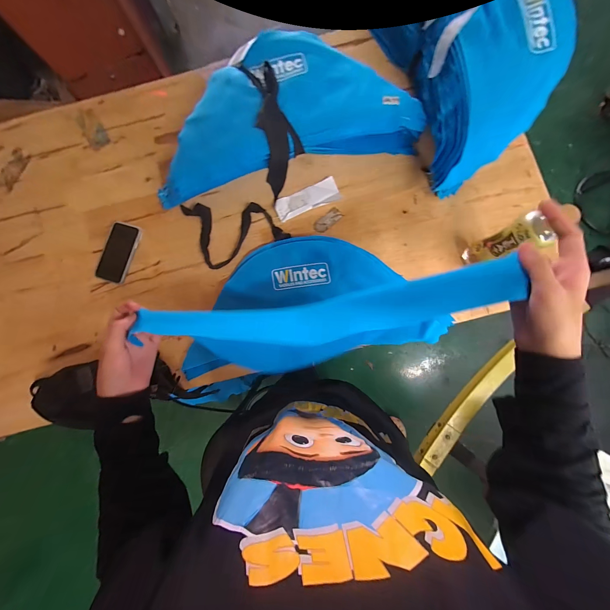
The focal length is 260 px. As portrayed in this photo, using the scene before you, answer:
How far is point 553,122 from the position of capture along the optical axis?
147.1 cm

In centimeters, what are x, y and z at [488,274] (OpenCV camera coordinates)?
(22.2, -3.7, 31.2)

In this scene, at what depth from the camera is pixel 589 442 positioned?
26.2 centimetres

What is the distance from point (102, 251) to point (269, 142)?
1.573ft

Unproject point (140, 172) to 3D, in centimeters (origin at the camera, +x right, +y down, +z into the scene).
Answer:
(-41.4, -33.3, 64.9)

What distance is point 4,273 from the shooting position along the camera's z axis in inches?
24.45

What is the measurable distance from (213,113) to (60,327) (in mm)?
604

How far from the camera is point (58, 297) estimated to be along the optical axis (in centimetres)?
61.7

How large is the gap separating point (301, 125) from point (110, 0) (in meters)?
1.333

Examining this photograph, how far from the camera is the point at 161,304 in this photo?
61.2 centimetres

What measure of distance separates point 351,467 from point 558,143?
2134 millimetres

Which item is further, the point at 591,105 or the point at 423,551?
the point at 591,105

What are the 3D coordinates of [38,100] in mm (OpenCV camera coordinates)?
(-1324, -1014, 1280)

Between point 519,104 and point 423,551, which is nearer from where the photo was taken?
point 423,551

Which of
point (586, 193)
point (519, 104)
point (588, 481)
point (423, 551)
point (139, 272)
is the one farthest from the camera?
point (586, 193)

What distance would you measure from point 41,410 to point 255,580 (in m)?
0.641

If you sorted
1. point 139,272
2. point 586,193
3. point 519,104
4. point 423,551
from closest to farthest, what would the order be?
point 423,551
point 519,104
point 139,272
point 586,193

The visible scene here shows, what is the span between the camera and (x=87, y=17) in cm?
110.5

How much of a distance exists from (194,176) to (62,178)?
0.386 m

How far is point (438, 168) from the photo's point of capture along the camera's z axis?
53.2 cm

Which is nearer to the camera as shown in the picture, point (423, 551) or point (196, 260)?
point (423, 551)

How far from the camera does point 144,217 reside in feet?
2.059

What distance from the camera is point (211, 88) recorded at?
572 mm
